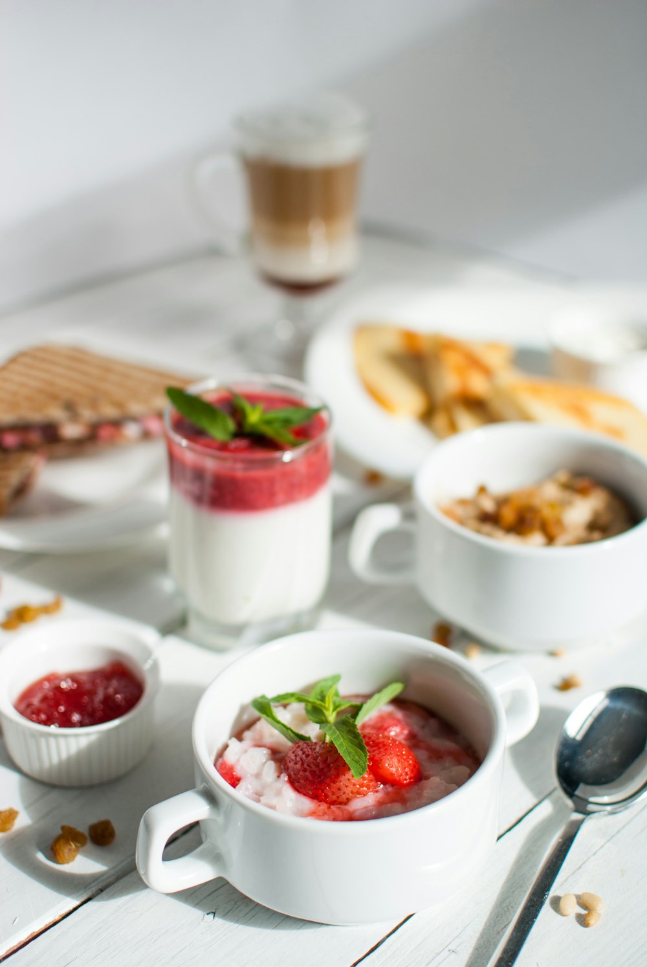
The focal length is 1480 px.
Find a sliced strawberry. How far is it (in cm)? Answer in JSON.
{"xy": [325, 773], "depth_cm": 51.6}
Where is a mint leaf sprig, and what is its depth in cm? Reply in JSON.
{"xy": [244, 417], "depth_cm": 62.7}
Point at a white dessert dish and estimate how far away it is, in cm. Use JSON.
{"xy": [342, 847], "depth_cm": 48.5}
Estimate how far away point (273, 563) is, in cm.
63.0
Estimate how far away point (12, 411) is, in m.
0.791
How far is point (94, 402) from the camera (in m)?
0.802
